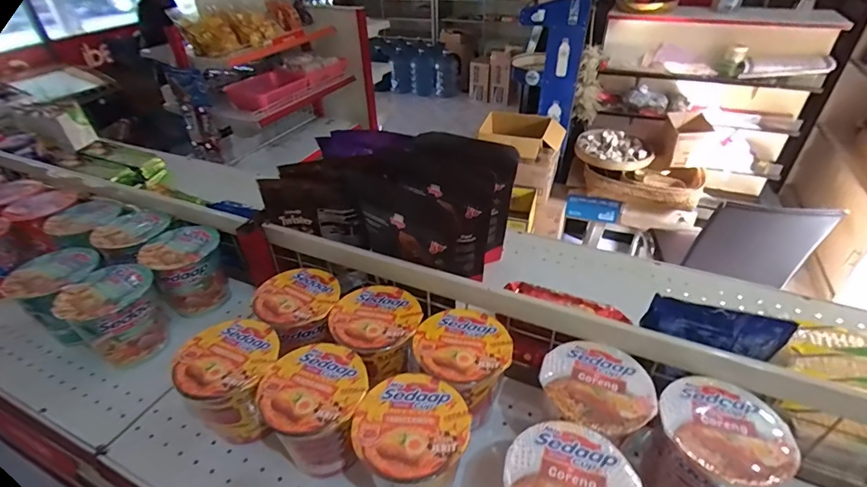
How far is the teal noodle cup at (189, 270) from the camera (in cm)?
65.0
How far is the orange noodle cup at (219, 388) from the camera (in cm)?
49.1
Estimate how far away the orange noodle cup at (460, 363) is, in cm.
50.5
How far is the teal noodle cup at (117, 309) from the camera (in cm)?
57.3
